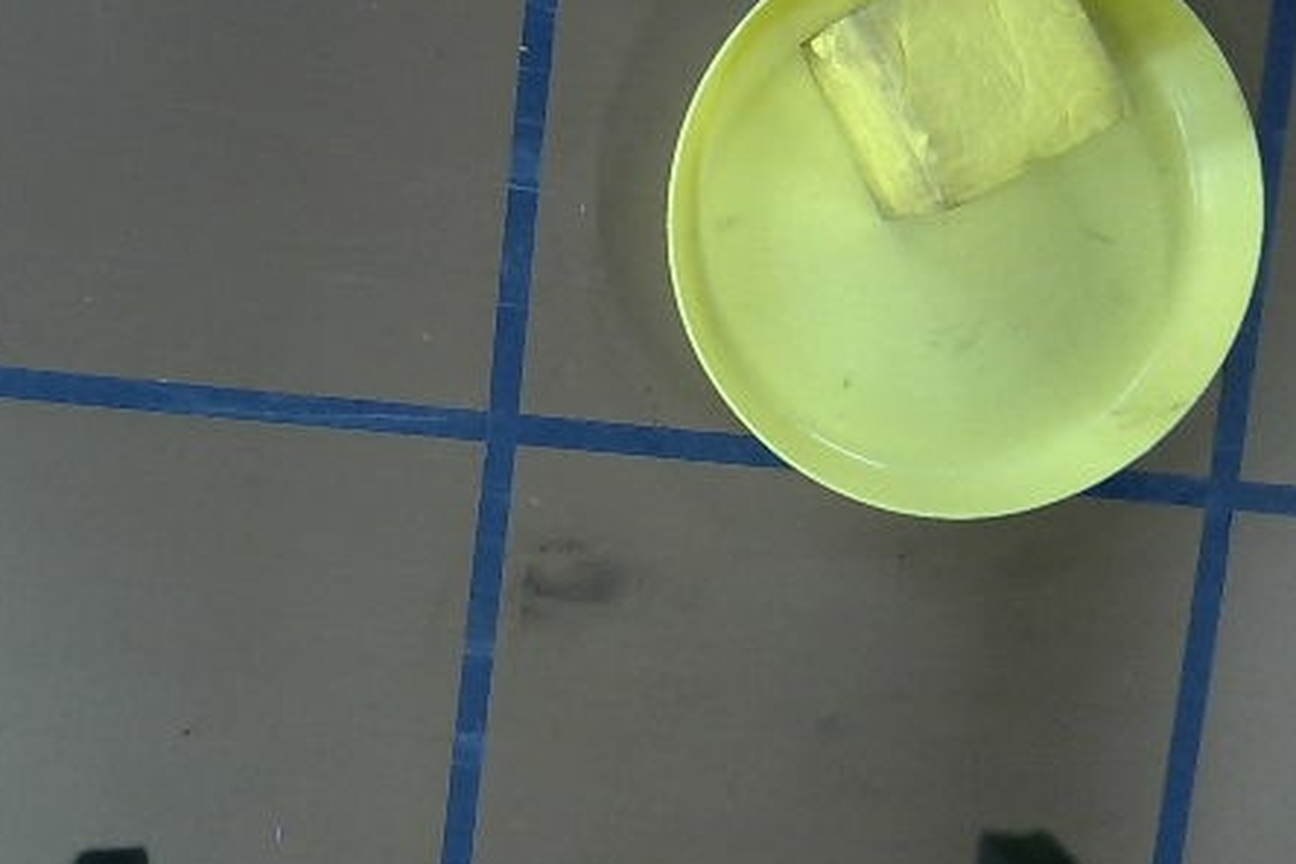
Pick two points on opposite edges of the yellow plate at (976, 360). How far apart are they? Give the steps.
Physical size ≈ 18.6 cm
Edges: (669, 214), (1262, 214)
Apparent size = 1262 - 669 = 593 px
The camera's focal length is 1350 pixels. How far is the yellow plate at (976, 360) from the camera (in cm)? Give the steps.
Depth = focal length · physical size / apparent size = 1350 · 18.6 / 593 = 42.3 cm
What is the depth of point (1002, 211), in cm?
43.4
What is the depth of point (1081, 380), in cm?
43.8
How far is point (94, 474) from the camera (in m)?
0.436
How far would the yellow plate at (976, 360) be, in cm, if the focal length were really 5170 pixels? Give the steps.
Depth = focal length · physical size / apparent size = 5170 · 18.6 / 593 = 162.2 cm
